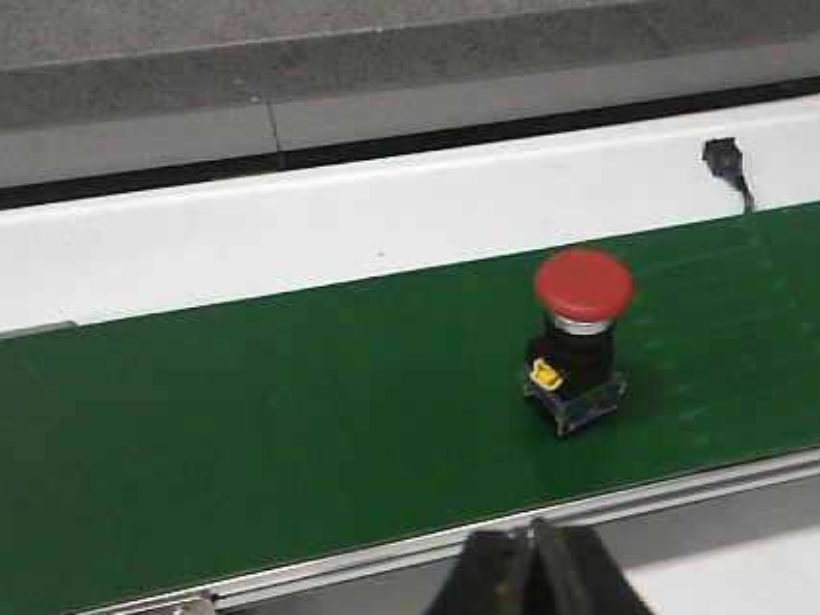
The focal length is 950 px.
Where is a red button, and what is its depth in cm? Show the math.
Location: (583, 285)
Opposite edges: (538, 269), (629, 300)
Size in pixels = √((629 − 538)² + (300 − 269)²) = 96 px
True size ≈ 3.6 cm
Distance = focal length × true size / size in pixels = 950 × 3.6 / 96 = 35.6 cm
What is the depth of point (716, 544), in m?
0.453
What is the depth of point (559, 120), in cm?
65.7
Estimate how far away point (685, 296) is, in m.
0.459
